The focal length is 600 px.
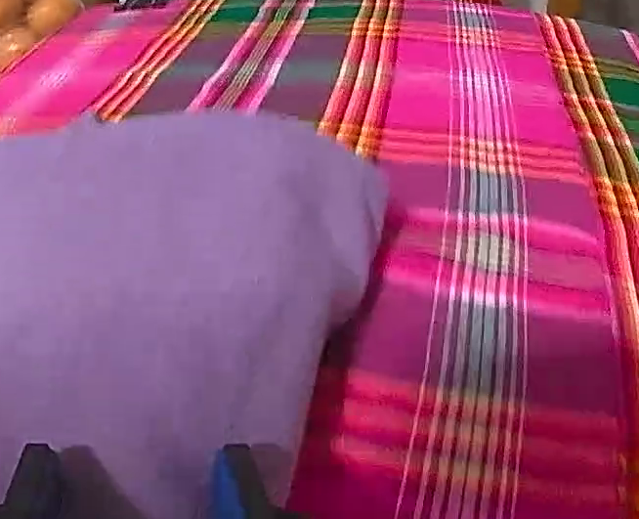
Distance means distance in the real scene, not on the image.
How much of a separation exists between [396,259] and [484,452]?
3.11 inches

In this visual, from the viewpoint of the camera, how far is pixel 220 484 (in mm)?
106

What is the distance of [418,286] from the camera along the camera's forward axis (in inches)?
8.02

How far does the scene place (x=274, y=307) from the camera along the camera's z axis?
0.145 meters

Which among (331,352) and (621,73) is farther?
(621,73)

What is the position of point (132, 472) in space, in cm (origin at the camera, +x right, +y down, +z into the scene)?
(-4.0, 4.8, 12.2)

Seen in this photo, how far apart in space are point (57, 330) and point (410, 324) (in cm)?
10.9

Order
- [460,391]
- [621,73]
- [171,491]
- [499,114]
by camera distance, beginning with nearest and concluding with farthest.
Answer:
[171,491], [460,391], [499,114], [621,73]

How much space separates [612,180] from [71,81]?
323 mm

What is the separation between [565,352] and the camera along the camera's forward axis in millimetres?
180

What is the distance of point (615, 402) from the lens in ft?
0.544

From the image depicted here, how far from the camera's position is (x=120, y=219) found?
16.5 cm

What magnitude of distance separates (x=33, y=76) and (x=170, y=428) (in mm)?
344

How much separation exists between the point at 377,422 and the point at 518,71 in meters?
0.242

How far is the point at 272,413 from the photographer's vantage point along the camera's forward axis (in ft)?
0.435

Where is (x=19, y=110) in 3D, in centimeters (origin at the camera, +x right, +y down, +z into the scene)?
(-18.4, -9.8, 33.7)

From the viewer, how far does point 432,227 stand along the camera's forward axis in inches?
8.91

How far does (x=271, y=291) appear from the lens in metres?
0.147

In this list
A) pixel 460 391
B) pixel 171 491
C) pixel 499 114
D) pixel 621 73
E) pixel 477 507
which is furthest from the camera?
pixel 621 73

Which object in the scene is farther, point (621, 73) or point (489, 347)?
point (621, 73)

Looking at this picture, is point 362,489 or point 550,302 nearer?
point 362,489

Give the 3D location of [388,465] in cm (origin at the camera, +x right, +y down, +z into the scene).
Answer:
(2.1, 5.4, 15.5)

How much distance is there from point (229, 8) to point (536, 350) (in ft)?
1.190
